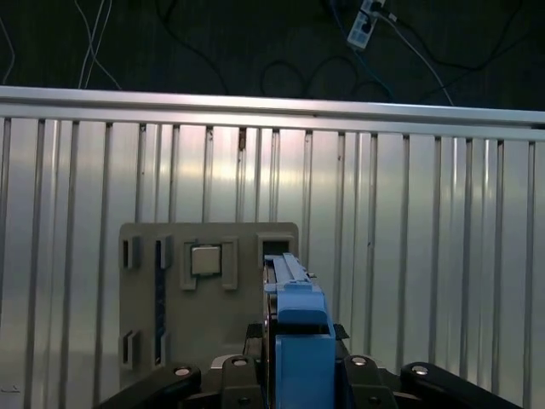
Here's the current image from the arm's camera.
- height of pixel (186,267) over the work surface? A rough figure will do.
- 18 millimetres.
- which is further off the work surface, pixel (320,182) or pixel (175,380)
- Pixel (175,380).
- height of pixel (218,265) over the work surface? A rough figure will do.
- 15 millimetres.
